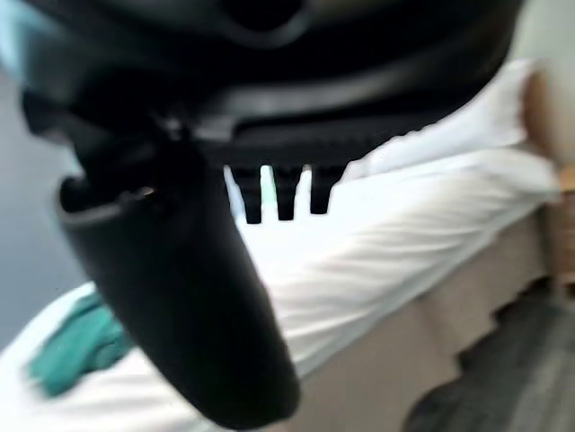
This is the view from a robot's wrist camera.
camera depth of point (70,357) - 0.37 meters
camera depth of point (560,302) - 0.86 meters
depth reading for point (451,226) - 0.59 meters
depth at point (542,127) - 1.03 meters
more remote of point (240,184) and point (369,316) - point (369,316)
